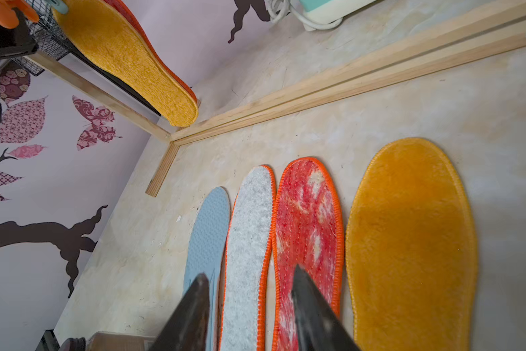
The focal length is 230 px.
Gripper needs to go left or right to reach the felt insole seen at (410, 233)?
right
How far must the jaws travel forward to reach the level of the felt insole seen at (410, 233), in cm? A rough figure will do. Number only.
6
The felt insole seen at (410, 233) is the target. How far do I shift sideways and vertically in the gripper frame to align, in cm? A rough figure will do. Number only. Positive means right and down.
[11, 3]
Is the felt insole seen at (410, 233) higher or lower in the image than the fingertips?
higher
